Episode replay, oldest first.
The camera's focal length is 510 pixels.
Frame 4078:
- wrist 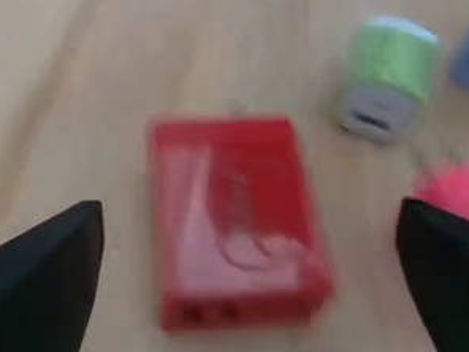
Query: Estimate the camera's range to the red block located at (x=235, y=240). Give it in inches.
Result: 5.1
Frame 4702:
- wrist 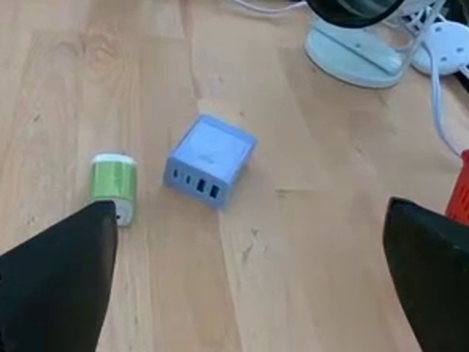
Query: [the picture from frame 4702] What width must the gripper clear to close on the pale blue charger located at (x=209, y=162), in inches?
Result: 1.8
